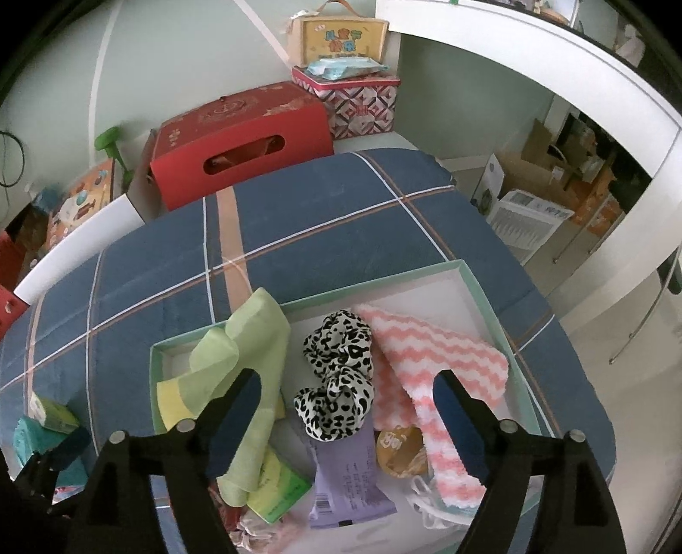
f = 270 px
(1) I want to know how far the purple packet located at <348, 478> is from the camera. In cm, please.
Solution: Around 13.5 centimetres.
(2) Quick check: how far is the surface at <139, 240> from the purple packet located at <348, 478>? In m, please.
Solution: Around 0.382 metres.
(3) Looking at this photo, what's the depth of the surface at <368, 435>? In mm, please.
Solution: Around 154 millimetres.
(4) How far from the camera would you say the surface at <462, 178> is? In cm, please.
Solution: Around 105.6 centimetres.
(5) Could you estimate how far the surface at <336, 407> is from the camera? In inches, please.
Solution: Around 5.6 inches.
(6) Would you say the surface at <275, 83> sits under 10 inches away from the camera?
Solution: No.
